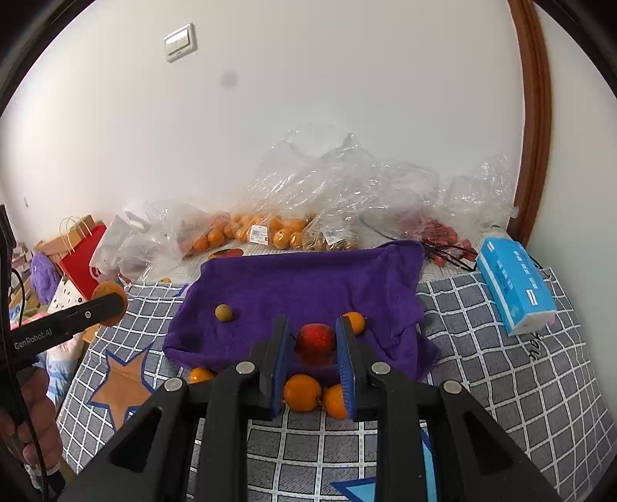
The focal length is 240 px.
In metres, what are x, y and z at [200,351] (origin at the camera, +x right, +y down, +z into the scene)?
(-0.164, 0.130, 0.302)

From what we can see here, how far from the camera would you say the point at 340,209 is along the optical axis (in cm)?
41.6

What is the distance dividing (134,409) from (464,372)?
17.69 inches

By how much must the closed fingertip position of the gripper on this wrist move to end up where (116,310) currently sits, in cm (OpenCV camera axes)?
(-15.9, 0.2, 1.0)

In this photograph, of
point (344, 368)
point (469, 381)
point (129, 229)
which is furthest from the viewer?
point (129, 229)

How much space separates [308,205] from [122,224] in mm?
530

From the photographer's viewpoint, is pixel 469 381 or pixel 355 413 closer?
pixel 355 413

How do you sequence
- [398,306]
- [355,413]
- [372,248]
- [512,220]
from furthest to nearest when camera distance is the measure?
[512,220] → [372,248] → [398,306] → [355,413]

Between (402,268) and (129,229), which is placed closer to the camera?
(402,268)

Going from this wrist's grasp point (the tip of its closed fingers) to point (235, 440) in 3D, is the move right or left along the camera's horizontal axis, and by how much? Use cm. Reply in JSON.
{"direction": "left", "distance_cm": 2.1}

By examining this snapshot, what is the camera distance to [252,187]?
1.509ft

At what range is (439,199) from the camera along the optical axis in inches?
16.93

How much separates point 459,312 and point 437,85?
1.422 ft

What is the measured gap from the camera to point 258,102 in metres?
0.406

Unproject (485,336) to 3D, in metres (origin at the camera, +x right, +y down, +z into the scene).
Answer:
(0.231, 0.098, 0.246)

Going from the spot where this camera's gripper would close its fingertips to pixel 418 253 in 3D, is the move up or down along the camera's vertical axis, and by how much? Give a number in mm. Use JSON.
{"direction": "up", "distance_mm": 52}

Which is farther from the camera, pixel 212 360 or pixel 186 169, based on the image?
pixel 186 169

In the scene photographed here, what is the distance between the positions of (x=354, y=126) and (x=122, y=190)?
736mm

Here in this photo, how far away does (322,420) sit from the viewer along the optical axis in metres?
0.221

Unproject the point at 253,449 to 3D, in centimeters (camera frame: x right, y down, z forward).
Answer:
(-6.5, 20.4, 19.6)

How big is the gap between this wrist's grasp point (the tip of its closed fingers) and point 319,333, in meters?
0.018

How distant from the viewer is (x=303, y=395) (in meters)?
0.220

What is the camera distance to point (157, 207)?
38.5 centimetres

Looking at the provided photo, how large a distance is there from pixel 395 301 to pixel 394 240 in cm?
14.5

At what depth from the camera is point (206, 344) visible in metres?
0.313

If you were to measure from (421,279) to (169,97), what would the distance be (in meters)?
0.679

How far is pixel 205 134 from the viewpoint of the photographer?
458 mm
